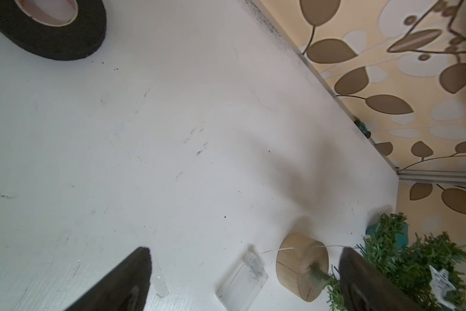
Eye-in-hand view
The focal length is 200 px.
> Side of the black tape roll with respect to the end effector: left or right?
left
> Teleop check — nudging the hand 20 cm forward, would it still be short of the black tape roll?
No
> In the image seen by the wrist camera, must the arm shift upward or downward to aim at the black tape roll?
up
